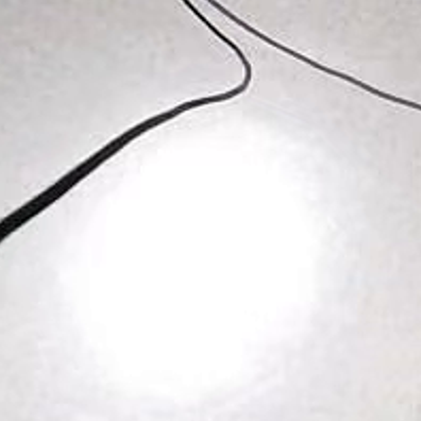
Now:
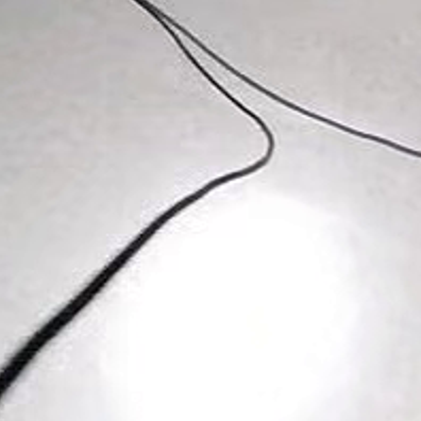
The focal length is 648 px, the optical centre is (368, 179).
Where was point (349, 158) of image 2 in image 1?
[319, 88]
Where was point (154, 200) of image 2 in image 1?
[121, 118]
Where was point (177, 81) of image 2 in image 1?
[150, 0]
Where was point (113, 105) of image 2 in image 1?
[84, 19]
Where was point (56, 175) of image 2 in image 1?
[22, 86]
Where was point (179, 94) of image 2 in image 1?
[152, 13]
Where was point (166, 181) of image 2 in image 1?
[135, 99]
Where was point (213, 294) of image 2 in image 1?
[178, 212]
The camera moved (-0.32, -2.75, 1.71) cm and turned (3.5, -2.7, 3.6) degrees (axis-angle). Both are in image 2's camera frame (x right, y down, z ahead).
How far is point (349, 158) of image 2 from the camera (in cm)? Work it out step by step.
In image 1: (319, 88)
Lens distortion: small
Corrected for the turn = (319, 88) rotated by (-3.5, 2.7, -3.6) degrees = (346, 131)
Shift in y = 131 − 158 = -27 px
Pixels from centre = 131 − 179 = -48 px
Depth = (focal length × move down − pixels from centre × move ahead) ÷ shift = (648 × (-2.75) − (-48) × 1.71) ÷ (-27) = (-1782 − (-82.08)) ÷ (-27) = -1699.92 ÷ (-27) = 63.0 cm
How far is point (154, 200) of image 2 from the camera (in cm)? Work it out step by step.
In image 1: (121, 118)
Lens distortion: small
Corrected for the turn = (121, 118) rotated by (-3.5, 2.7, -3.6) degrees = (154, 173)
Shift in y = 173 − 200 = -27 px
Pixels from centre = 173 − 179 = -6 px
Depth = (focal length × move down − pixels from centre × move ahead) ÷ shift = (648 × (-2.75) − (-6) × 1.71) ÷ (-27) = (-1782 − (-10.26)) ÷ (-27) = -1771.74 ÷ (-27) = 65.6 cm
